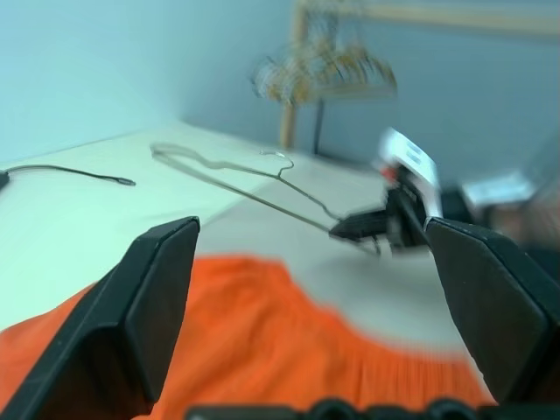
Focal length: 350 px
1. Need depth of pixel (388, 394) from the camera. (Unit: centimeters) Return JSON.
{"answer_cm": 26.6}
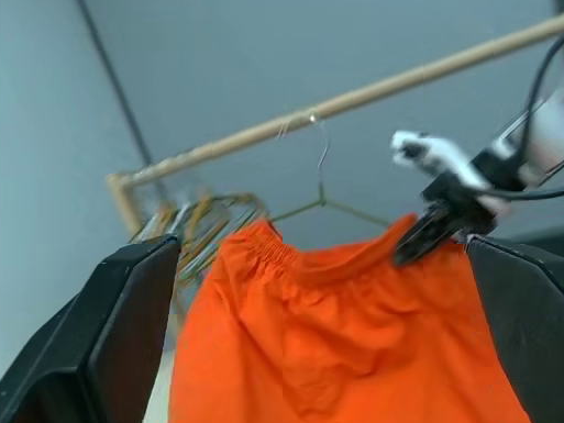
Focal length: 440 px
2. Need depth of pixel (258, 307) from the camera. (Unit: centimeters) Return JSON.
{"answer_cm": 46.3}
